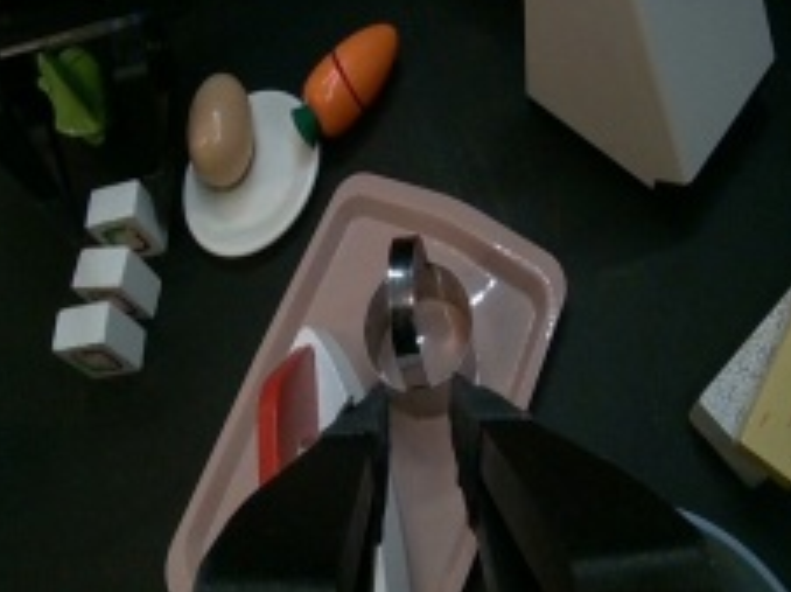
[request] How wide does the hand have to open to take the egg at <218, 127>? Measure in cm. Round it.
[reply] 5 cm
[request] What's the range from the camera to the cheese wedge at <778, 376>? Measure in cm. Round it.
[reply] 24 cm
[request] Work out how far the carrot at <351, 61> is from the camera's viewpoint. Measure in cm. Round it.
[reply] 39 cm
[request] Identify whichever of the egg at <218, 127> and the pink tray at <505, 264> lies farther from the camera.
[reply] the egg
